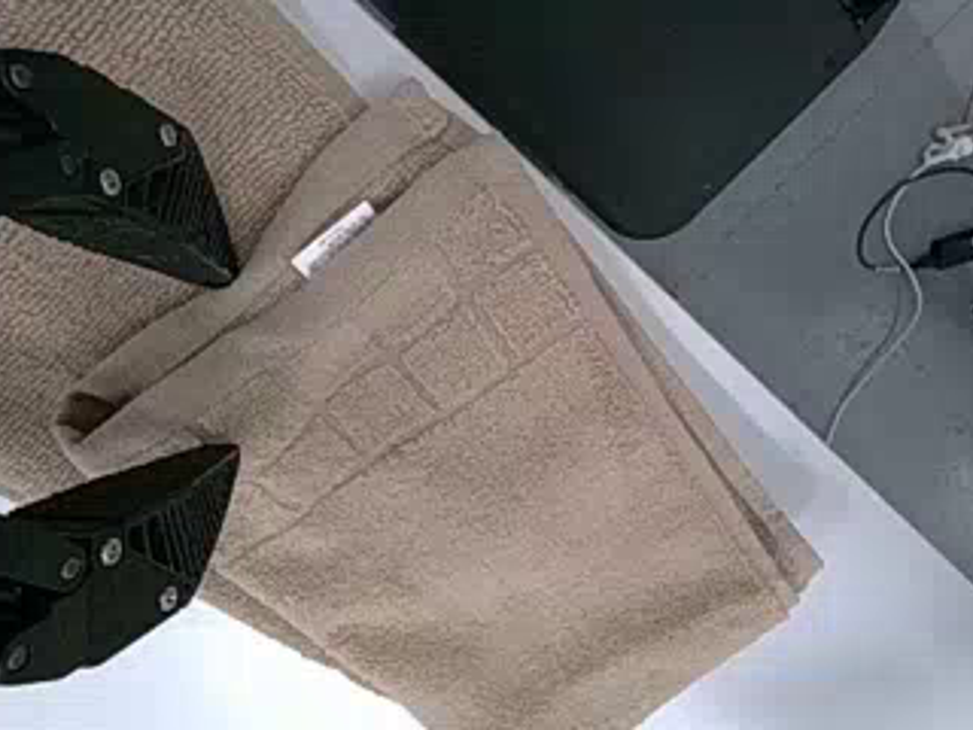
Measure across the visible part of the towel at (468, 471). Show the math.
True size ~ 17.0 cm
Edge pixels: (274, 616), (642, 341)
Size in pixels = sqrt((642 - 274)**2 + (616 - 341)**2) = 459 px
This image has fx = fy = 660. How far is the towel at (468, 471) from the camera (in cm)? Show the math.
Depth = focal length * true size / size in pixels = 660 * 17.0 / 459 = 24.4 cm
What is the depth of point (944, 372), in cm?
132.7
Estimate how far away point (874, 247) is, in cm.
117.4
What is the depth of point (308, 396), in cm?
20.8
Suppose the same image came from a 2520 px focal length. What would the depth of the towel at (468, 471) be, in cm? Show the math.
Depth = focal length * true size / size in pixels = 2520 * 17.0 / 459 = 93.3 cm
